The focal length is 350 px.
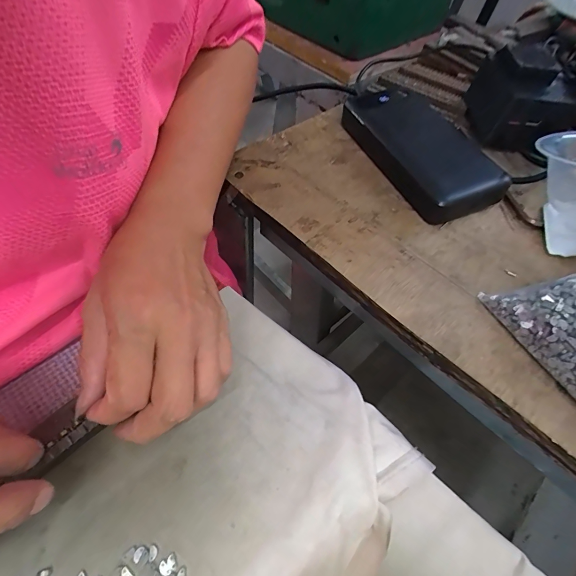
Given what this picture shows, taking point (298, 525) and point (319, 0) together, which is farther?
point (319, 0)

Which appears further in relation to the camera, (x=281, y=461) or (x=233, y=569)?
(x=281, y=461)

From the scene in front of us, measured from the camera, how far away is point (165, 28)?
0.657 ft

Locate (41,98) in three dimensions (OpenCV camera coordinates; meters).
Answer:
(-0.103, -0.079, 0.147)

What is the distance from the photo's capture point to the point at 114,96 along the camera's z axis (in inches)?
6.89

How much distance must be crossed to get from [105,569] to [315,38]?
657mm

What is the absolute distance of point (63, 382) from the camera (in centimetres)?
21.4

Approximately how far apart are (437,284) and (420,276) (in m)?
0.012

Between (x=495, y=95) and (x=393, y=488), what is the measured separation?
377mm

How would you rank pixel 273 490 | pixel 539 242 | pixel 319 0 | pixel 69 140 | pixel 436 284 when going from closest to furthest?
pixel 69 140
pixel 273 490
pixel 436 284
pixel 539 242
pixel 319 0

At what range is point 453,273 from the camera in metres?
0.251

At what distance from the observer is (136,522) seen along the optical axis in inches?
6.88

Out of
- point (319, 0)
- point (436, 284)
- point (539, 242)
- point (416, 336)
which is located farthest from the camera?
point (319, 0)

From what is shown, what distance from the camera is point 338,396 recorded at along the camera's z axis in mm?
219

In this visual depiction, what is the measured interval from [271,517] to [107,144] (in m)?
0.206

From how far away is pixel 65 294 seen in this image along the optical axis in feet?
0.709

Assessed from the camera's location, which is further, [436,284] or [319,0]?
[319,0]

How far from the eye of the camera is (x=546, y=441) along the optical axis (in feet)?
0.633

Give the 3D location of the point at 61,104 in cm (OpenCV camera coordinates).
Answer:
(-9.8, -8.0, 15.2)

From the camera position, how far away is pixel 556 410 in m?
0.200

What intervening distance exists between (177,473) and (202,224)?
0.485ft

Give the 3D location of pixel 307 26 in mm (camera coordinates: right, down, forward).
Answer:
(31, -411, 551)

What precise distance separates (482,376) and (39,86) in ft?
0.867
